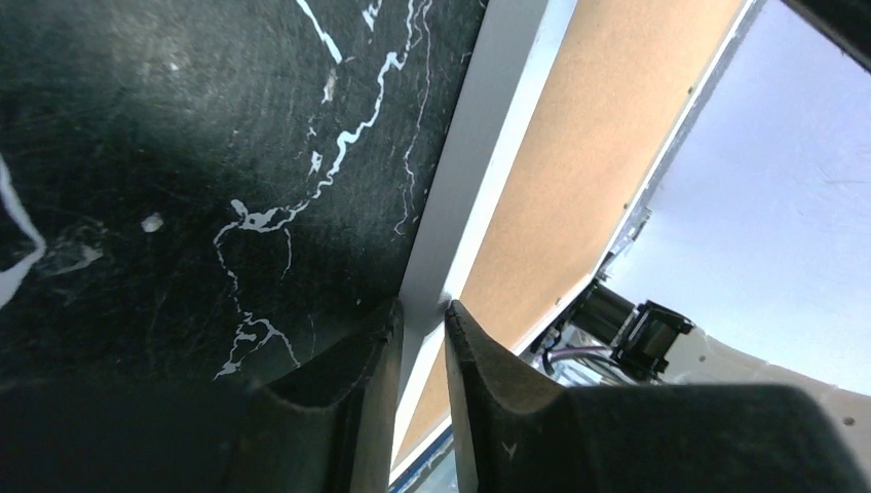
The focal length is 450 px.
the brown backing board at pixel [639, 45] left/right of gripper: Right.
